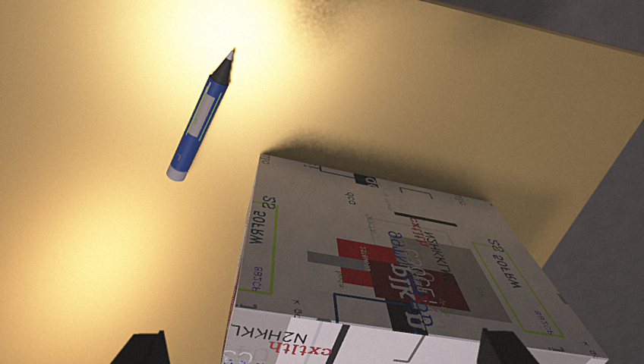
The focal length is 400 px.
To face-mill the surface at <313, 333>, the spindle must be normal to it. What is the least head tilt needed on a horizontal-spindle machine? 90 degrees
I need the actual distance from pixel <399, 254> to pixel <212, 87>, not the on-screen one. 7.3 in
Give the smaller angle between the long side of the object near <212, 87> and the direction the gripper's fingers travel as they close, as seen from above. 59 degrees
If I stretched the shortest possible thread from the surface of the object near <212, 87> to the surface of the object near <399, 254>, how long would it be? 1.9 in
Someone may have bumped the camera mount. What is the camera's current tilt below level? 59 degrees
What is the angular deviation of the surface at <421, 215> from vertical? 0 degrees
